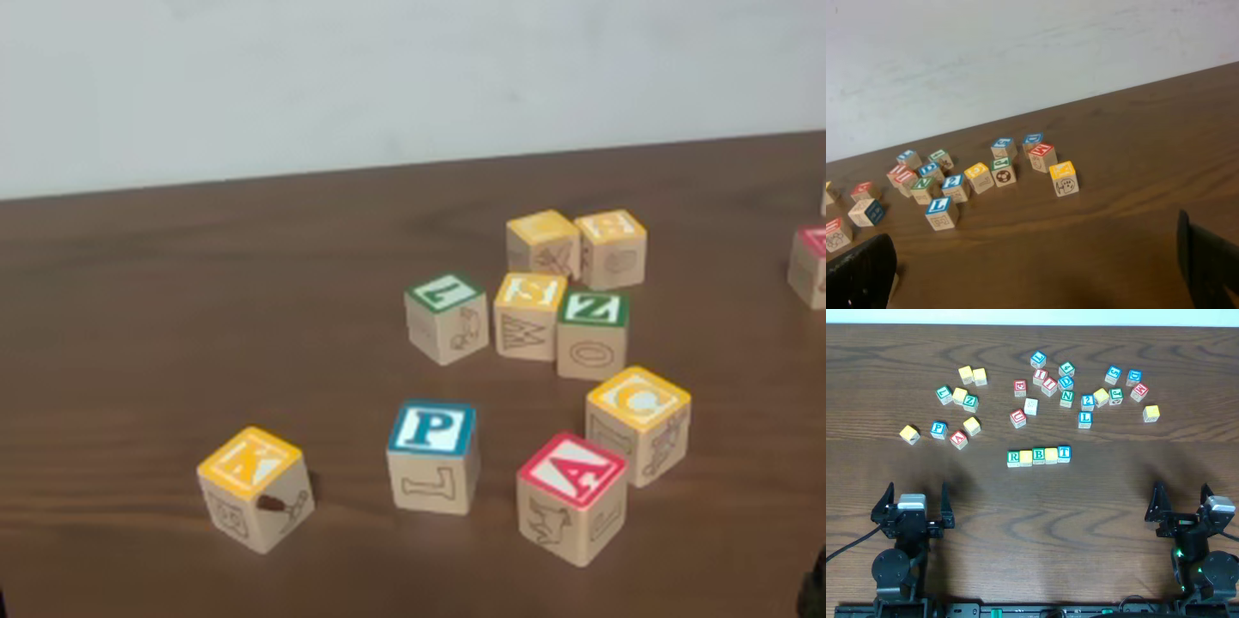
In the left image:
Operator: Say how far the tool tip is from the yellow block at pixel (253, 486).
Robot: 21.7 centimeters.
